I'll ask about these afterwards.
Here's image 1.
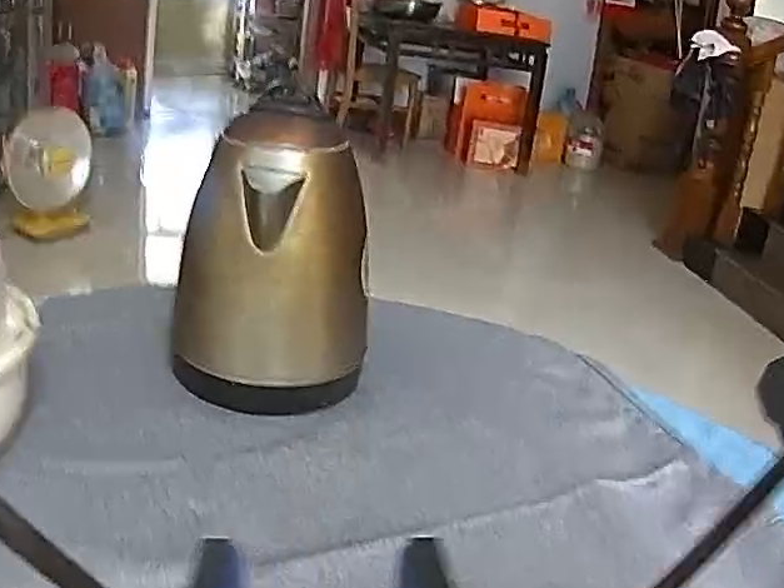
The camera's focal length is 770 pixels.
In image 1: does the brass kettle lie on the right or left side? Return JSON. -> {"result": "left"}
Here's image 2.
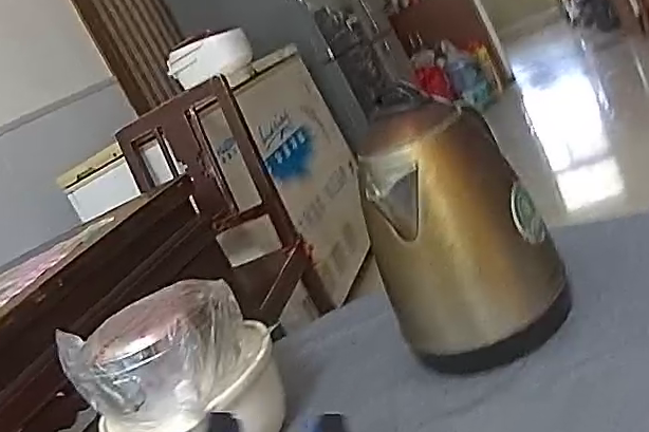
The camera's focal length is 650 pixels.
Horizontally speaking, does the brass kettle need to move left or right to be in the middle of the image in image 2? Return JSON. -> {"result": "left"}
